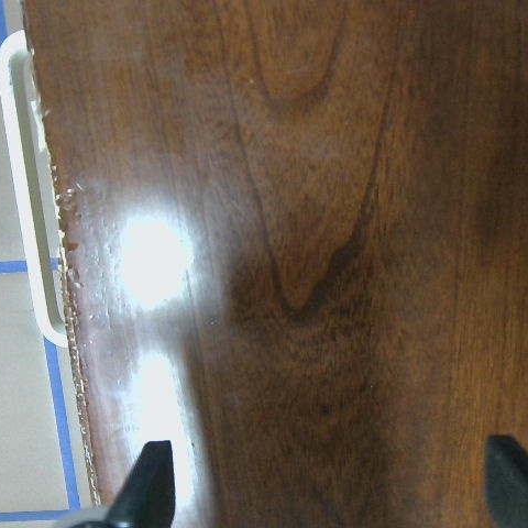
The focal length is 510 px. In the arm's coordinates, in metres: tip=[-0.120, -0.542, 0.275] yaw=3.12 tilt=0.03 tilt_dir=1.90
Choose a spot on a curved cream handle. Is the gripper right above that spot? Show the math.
Curved cream handle: pixel (12, 59)
Going straight down, the gripper lands at: (312, 370)
Offset right in the picture ≈ -0.147 m
Offset up in the picture ≈ 0.150 m
Picture right, in the arm's axes = (cos(yaw), sin(yaw)) = (cos(3.12), sin(3.12)) = (-1.000, 0.022)
Picture up, in the arm's axes = (-sin(yaw), cos(yaw)) = (-0.022, -1.000)
Move = offset right · picture right + offset up · picture up = -0.147 · (-1.000, 0.022) + 0.150 · (-0.022, -1.000) = (0.144, -0.153) m
Target = tip + move = (-0.120, -0.542) + (0.144, -0.153) = (0.024, -0.695) m
Length of the move = √(0.144² + (-0.153)²) = 0.210 m
Lined up (within 0.02 m)? 0.210 ≥ 0.02, so no
